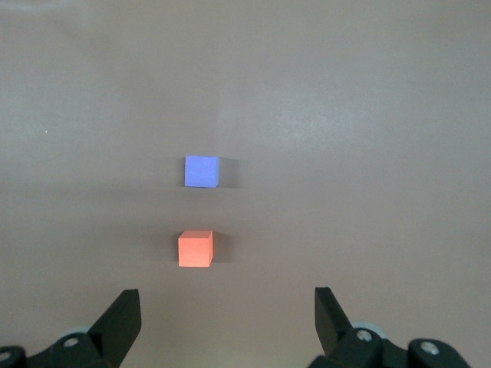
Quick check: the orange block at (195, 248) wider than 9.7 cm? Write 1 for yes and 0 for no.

0

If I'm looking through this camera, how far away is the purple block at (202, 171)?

Its depth is about 57.9 cm.

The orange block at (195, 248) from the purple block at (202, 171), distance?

I get 15.8 cm.

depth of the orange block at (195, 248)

Somewhere near 60.0 cm.

